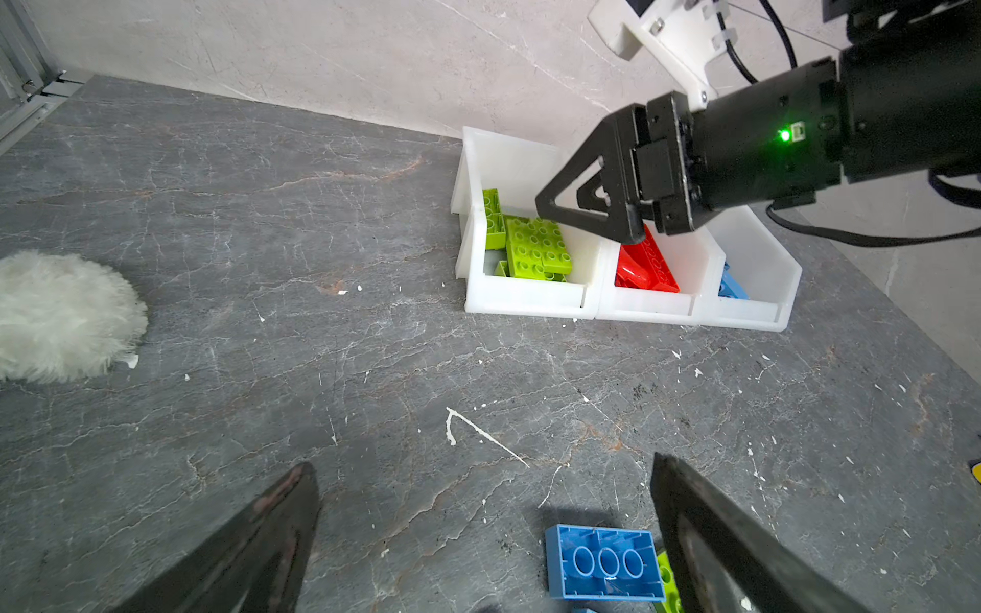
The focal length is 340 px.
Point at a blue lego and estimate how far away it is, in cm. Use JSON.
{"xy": [601, 560], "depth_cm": 20.7}
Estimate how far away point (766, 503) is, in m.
0.276
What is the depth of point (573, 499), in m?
0.237
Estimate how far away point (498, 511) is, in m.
0.220
